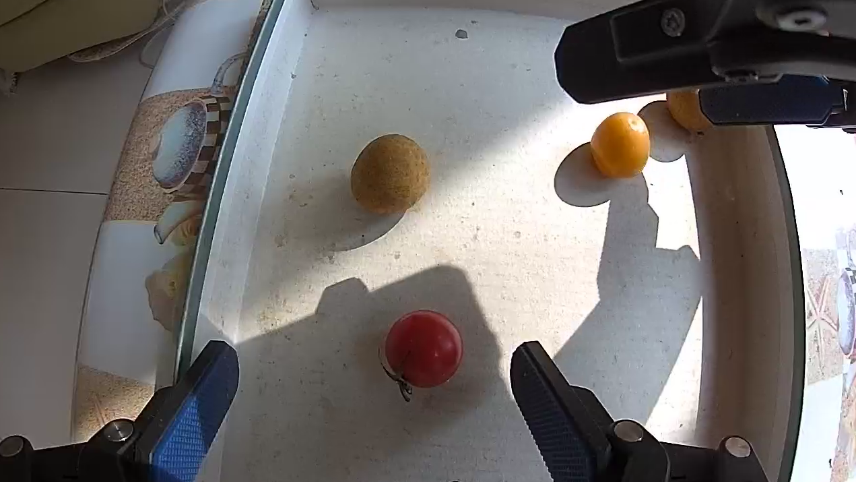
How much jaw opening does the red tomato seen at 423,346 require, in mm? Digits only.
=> 22
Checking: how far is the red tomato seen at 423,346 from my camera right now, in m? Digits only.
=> 0.112
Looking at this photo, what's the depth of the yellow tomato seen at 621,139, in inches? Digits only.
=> 4.9
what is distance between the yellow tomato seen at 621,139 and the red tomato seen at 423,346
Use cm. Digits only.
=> 9.7
